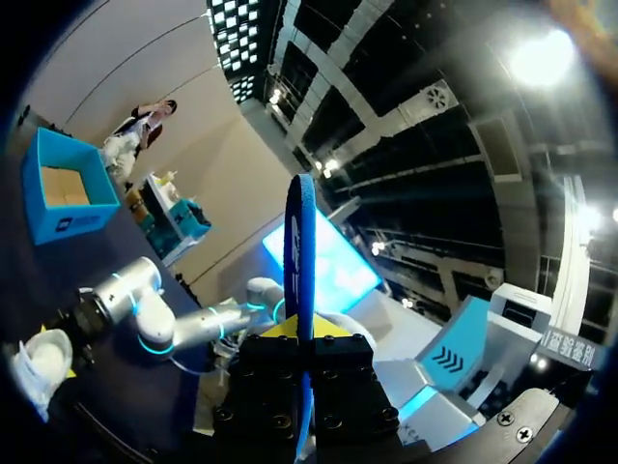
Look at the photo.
the spot at (168, 89) distance from lens	1.41 m
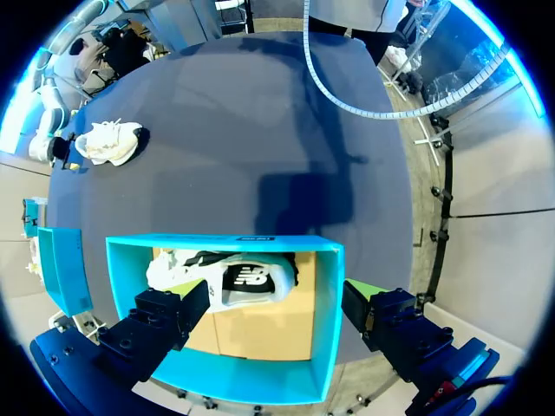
the spot at (231, 87) distance from lens	0.37 m
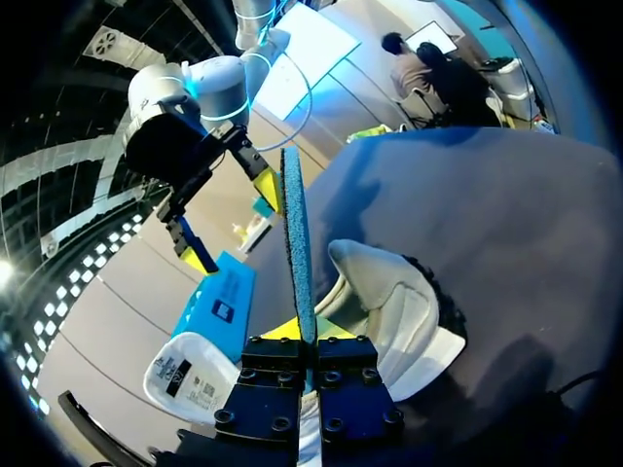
the spot at (423, 264) distance from lens	0.20 m
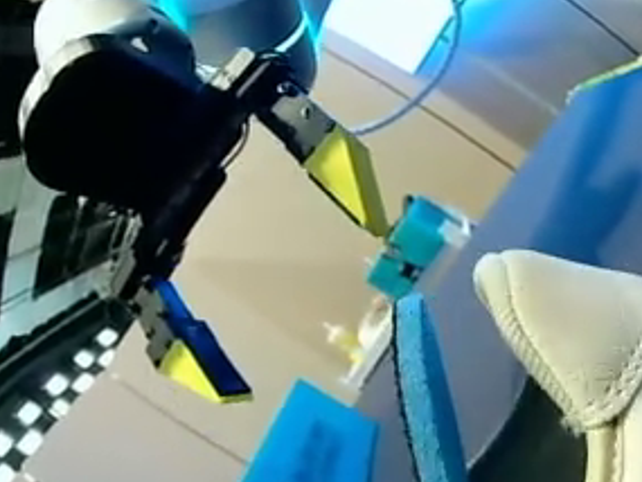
the spot at (233, 316) distance from lens	2.79 m
